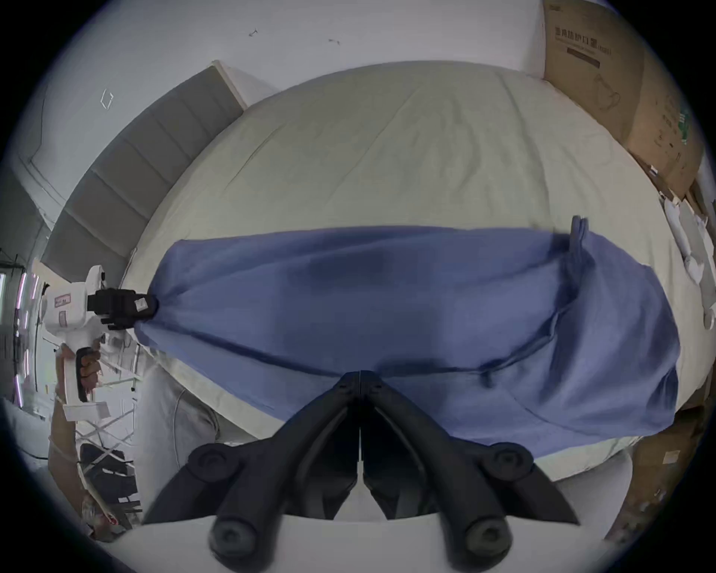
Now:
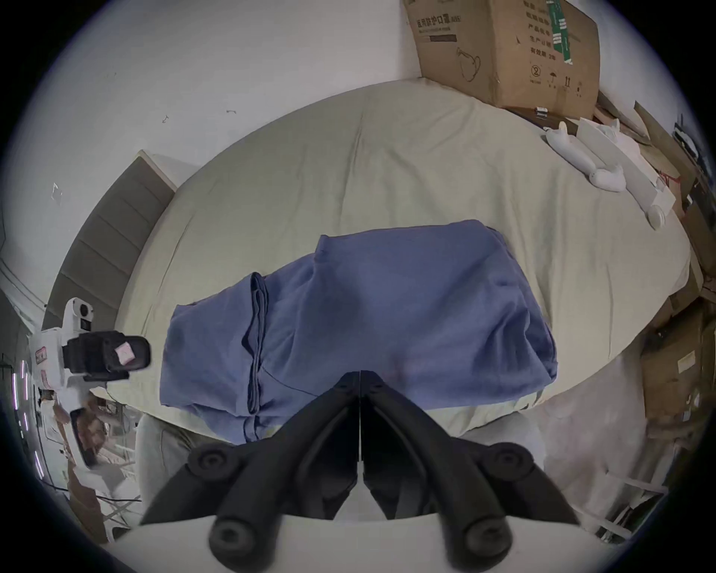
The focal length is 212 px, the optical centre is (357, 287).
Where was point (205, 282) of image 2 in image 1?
[306, 204]
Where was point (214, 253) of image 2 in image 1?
[324, 170]
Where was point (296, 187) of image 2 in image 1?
[461, 131]
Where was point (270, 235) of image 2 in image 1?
[439, 174]
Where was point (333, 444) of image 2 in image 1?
on the gripper
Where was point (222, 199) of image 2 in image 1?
[328, 115]
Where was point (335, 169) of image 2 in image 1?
[509, 134]
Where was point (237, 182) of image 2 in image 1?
[351, 103]
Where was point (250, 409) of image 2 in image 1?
hidden
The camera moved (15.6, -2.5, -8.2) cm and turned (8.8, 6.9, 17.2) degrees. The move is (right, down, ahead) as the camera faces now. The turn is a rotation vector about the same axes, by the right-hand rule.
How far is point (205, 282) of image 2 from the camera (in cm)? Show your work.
In image 1: (306, 204)
Lens distortion: too large to triangulate
Depth by eye ≈ 30.1 cm
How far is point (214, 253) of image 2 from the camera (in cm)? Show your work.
In image 1: (324, 170)
Lens distortion: too large to triangulate
Depth by eye ≈ 32.9 cm
